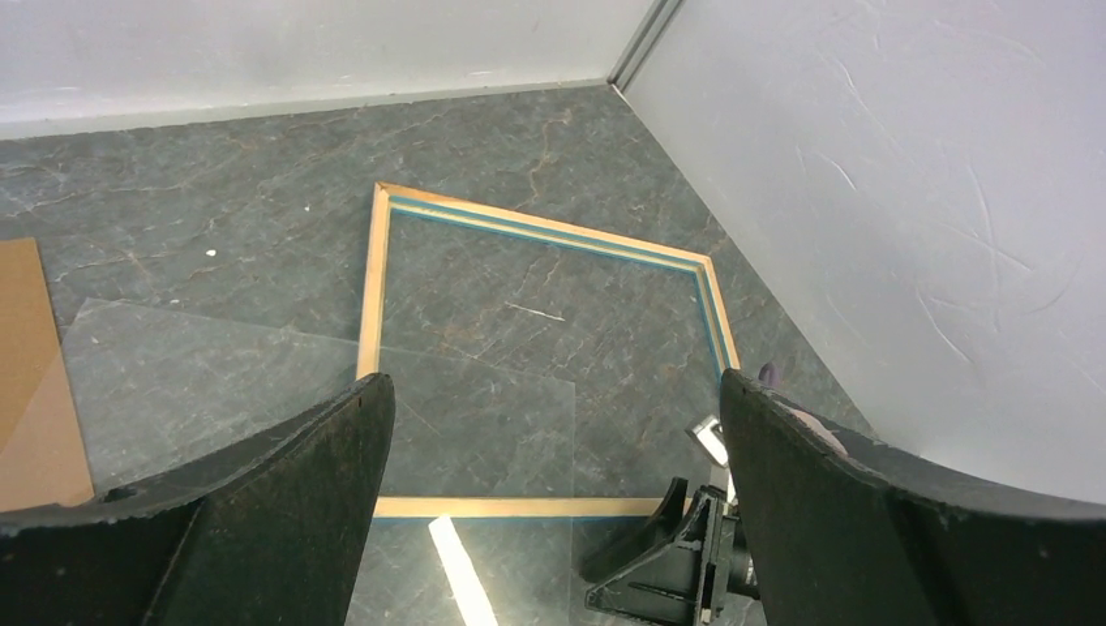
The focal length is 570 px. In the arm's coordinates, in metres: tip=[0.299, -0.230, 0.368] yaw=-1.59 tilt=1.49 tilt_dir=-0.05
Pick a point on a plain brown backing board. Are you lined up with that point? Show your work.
Plain brown backing board: at (43, 462)
Spot straight below the gripper: (365, 588)
Error right in the picture ≈ -0.220 m
Error up in the picture ≈ 0.062 m
Picture right, in the arm's axes = (cos(yaw), sin(yaw)) = (cos(-1.59), sin(-1.59)) = (-0.019, -1.000)
Picture up, in the arm's axes = (-sin(yaw), cos(yaw)) = (1.000, -0.019)
Move = error right × picture right + error up × picture up = -0.220 × (-0.019, -1.000) + 0.062 × (1.000, -0.019) = (0.066, 0.219) m
New position = tip + move = (0.299, -0.230) + (0.066, 0.219) = (0.365, -0.011) m
Distance to move = √(0.066² + 0.219²) = 0.229 m
Lined up (within 0.02 m)? 0.229 ≥ 0.02, so no
